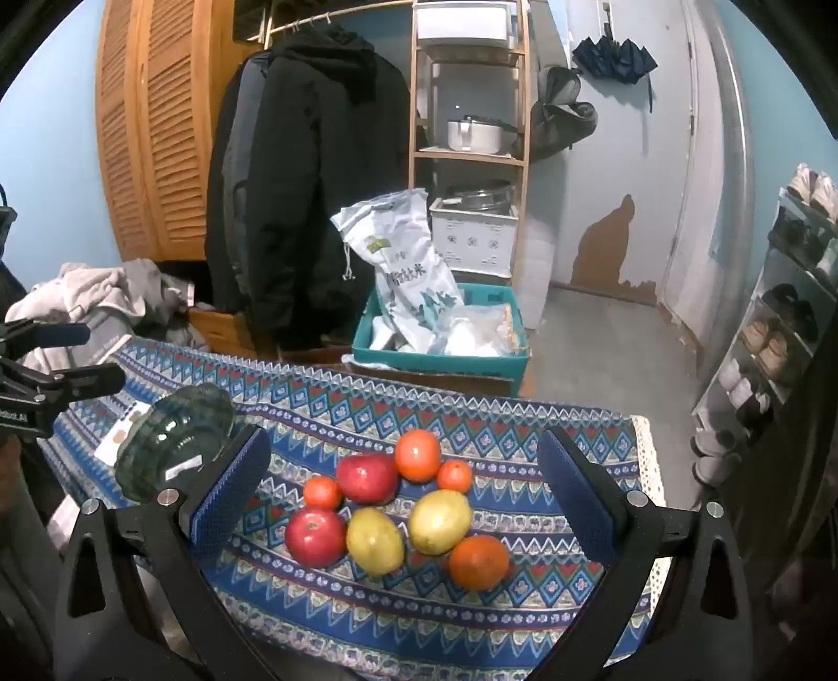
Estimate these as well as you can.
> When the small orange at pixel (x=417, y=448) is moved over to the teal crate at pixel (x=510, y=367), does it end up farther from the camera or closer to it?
farther
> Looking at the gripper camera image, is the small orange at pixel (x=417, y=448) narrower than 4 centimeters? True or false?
false
